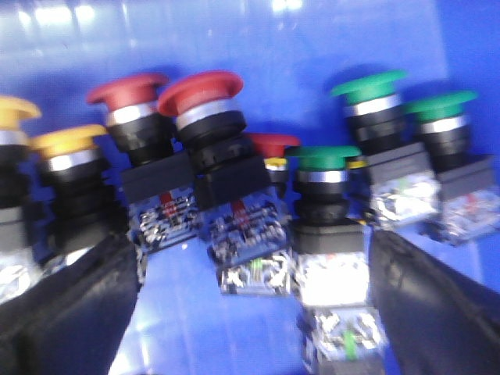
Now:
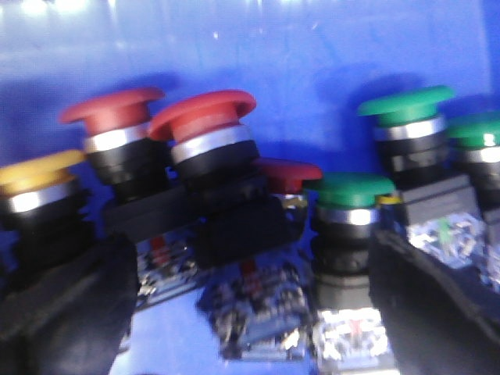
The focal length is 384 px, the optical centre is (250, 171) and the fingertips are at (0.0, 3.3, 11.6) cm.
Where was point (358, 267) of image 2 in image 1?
[333, 218]
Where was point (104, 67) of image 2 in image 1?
[119, 60]
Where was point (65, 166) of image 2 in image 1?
[91, 136]
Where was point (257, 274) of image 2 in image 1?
[244, 211]
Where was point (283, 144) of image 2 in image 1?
[270, 123]
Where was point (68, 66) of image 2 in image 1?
[90, 60]
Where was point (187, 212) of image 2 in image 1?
[189, 173]
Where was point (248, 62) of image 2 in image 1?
[237, 55]
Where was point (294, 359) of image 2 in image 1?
[281, 295]
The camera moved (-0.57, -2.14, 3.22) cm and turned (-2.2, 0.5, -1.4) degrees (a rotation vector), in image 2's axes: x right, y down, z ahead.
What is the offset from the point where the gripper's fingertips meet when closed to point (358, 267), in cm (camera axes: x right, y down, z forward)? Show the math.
In image 1: (333, 218)
Lens distortion: small
With the camera's turn undone = (333, 218) rotated by (2.2, -0.5, 1.4) degrees = (328, 205)
Shift in y = 205 − 267 = -62 px
Pixels from centre = 205 − 171 = 34 px
Depth = (focal length × move down − pixels from centre × move ahead) ÷ shift = (384 × (-2.14) − 34 × 3.22) ÷ (-62) = (-821.76 − 109.48) ÷ (-62) = -931.24 ÷ (-62) = 15.0 cm
Right of the camera = (x − centre x) × depth ÷ focal length = (358 − 250) × 15.0 ÷ 384 = 4.2 cm
Down from the camera = (y − centre y) × depth ÷ focal length = (267 − 171) × 15.0 ÷ 384 = 3.8 cm
From the fingertips = (right, down, depth) − fingertips = (4.2, 3.8, 15.0) − (0.0, 3.3, 11.6) = (4.2, 0.5, 3.4) cm
Between the fingers? no
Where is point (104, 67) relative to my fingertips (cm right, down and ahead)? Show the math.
In image 1: (119, 60)
Lens distortion: small
With the camera's turn undone = (119, 60) rotated by (2.2, -0.5, 1.4) degrees = (117, 40)
Shift in y = 40 − 67 = -27 px
Pixels from centre = 40 − 171 = -131 px
Depth = (focal length × move down − pixels from centre × move ahead) ÷ shift = (384 × (-2.14) − (-131) × 3.22) ÷ (-27) = (-821.76 − (-421.82)) ÷ (-27) = -399.94 ÷ (-27) = 14.8 cm
Right of the camera = (x − centre x) × depth ÷ focal length = (104 − 250) × 14.8 ÷ 384 = -5.6 cm
Down from the camera = (y − centre y) × depth ÷ focal length = (67 − 171) × 14.8 ÷ 384 = -4.0 cm
From the fingertips = (right, down, depth) − fingertips = (-5.6, -4.0, 14.8) − (0.0, 3.3, 11.6) = (-5.6, -7.3, 3.2) cm
Between the fingers? no
